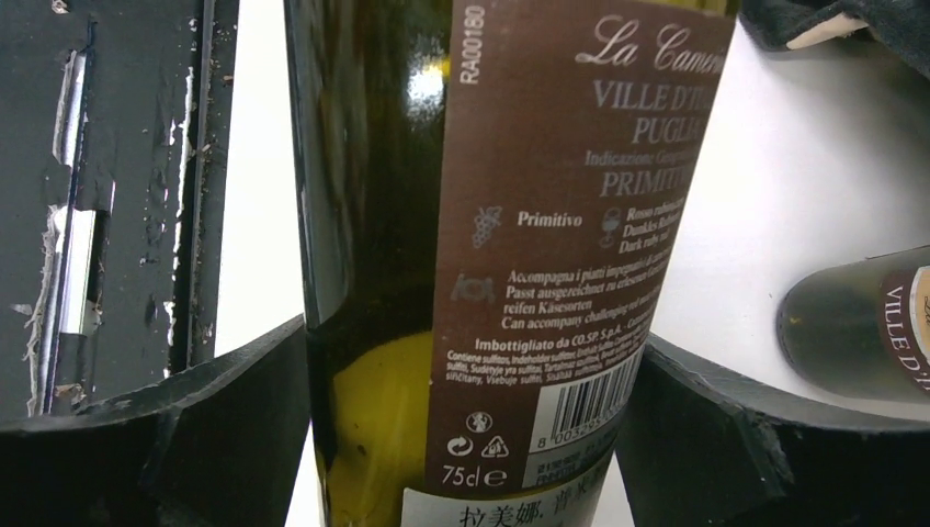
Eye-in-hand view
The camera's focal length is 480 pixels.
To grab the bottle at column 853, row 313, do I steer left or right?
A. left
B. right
B.
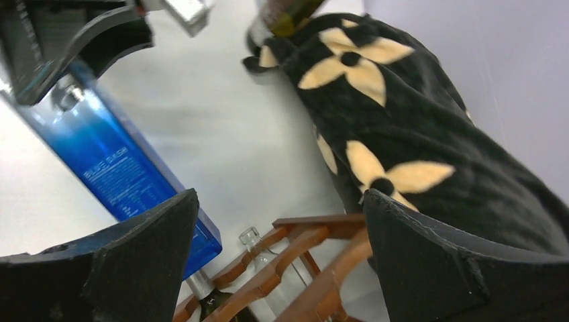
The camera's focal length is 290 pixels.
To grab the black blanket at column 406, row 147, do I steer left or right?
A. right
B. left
A.
